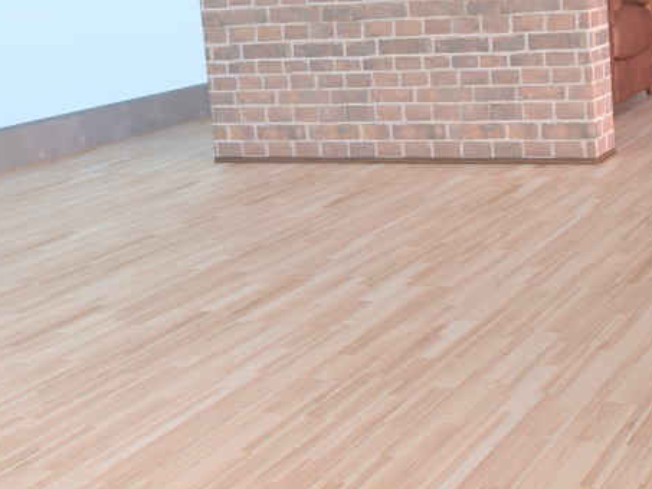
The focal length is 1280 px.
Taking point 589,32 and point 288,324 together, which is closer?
point 288,324

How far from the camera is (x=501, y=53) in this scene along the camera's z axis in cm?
398

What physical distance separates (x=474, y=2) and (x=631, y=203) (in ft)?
3.28

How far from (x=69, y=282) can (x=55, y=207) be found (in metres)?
1.00

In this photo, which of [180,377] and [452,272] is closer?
[180,377]

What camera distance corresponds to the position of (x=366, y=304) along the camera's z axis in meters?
2.62

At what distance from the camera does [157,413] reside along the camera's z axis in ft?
6.97

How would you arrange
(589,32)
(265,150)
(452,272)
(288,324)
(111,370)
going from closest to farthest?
(111,370)
(288,324)
(452,272)
(589,32)
(265,150)

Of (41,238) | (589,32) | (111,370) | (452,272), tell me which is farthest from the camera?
(589,32)

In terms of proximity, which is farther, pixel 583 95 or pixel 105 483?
pixel 583 95

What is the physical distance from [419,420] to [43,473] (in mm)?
546

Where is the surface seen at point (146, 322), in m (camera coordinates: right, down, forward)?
(-0.36, 0.15, 2.65)

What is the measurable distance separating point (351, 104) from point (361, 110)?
0.14ft

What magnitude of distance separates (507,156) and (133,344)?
186cm

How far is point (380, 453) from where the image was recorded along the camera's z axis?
1858mm

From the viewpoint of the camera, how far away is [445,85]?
410 centimetres

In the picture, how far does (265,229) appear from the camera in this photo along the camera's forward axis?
3.42 meters

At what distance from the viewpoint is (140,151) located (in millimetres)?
5024

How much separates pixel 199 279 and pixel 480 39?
1485 millimetres

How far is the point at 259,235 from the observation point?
336cm

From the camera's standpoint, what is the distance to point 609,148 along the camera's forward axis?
13.2ft

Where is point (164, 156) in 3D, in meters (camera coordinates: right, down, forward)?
(-0.59, -0.33, 4.86)

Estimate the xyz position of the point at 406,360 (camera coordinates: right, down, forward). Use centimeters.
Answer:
(14, 20, 225)
